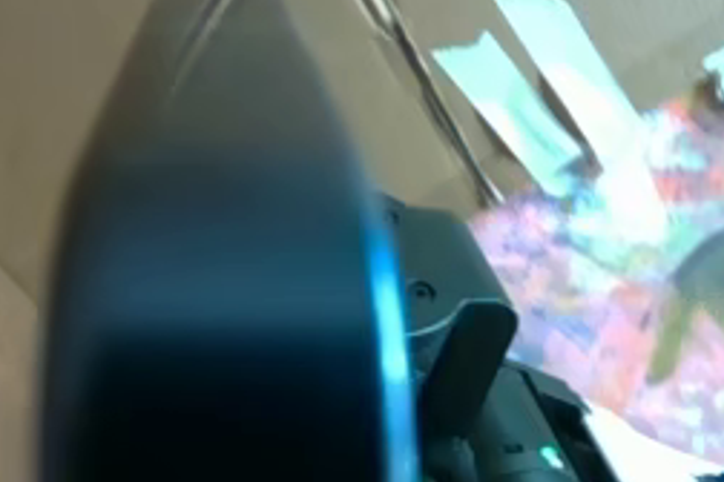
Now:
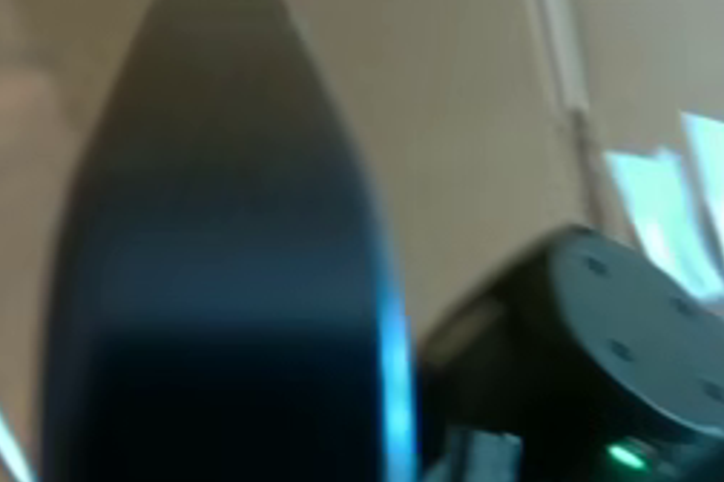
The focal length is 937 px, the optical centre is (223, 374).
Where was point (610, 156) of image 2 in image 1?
[436, 54]
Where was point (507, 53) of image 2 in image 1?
out of view
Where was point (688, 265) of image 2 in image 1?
[539, 137]
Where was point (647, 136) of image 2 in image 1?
[468, 24]
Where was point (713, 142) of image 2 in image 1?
[527, 12]
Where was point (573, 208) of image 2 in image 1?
[418, 110]
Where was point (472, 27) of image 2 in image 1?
out of view
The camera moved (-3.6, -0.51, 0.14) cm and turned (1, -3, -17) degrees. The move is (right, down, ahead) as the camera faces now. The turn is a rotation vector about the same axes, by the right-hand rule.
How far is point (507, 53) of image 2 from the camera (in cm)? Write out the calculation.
Same point in image 1: out of view, so can't triangulate
Estimated depth ≈ 78.6 cm
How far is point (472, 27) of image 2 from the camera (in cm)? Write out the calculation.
Same point in image 1: out of view, so can't triangulate
Estimated depth ≈ 77.9 cm
